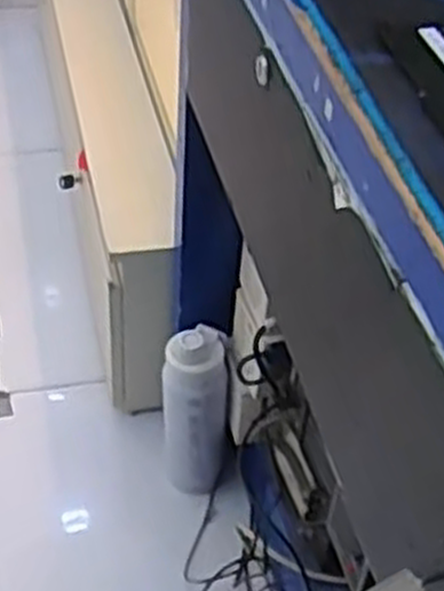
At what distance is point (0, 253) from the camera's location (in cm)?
191.8

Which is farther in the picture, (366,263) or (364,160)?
(366,263)

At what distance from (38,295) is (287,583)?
1026mm

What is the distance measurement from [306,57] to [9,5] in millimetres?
1921

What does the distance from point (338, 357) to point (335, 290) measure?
73 mm

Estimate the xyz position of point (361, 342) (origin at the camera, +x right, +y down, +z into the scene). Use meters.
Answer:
(0.149, 0.050, 0.978)

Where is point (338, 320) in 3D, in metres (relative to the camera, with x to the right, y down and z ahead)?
(0.126, 0.027, 0.988)

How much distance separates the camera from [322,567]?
3.318 ft

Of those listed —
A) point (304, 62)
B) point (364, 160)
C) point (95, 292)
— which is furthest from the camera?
point (95, 292)

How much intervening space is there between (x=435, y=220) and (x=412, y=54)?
145 millimetres

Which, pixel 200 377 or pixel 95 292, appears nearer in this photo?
pixel 200 377

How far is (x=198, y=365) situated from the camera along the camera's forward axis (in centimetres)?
106.8

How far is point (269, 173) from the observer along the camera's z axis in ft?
3.169

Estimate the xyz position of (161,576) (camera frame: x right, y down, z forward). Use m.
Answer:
(-0.075, 0.354, 1.145)

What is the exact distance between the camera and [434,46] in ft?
1.676

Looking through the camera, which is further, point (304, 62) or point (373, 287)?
point (373, 287)

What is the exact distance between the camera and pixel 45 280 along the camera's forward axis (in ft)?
6.144

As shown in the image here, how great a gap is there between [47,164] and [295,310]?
0.988 meters

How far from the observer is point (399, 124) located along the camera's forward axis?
1.509 feet

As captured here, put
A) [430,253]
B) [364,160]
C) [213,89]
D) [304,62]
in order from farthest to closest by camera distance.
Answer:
[213,89] → [304,62] → [364,160] → [430,253]

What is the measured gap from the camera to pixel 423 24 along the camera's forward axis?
0.524 metres

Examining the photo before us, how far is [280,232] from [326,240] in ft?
0.178

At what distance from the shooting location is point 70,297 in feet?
6.081
